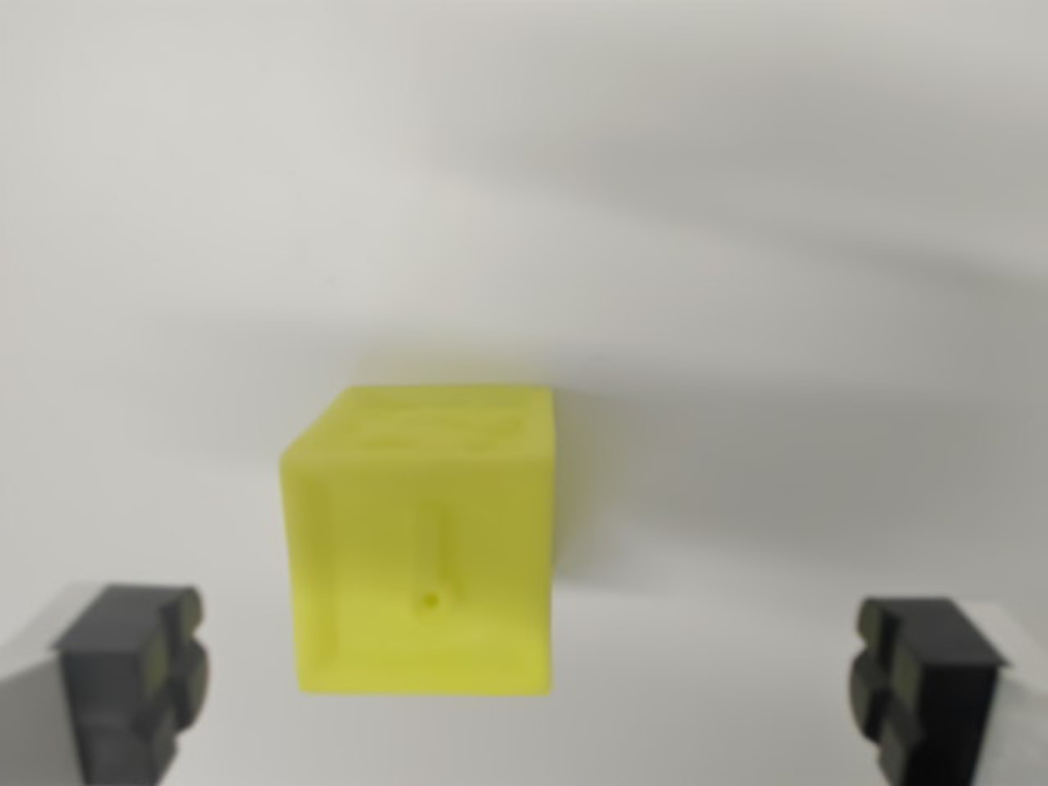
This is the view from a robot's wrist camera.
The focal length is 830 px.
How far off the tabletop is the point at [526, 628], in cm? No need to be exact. It's 5 centimeters up.
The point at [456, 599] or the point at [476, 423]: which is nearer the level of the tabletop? It's the point at [476, 423].
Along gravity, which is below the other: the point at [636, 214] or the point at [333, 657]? The point at [636, 214] is lower.
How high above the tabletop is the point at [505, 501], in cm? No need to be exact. Its height is 5 centimeters.
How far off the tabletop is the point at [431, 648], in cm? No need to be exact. Its height is 5 centimeters.
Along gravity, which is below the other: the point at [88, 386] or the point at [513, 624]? It's the point at [88, 386].
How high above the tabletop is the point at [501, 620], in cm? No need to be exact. It's 5 centimeters up.
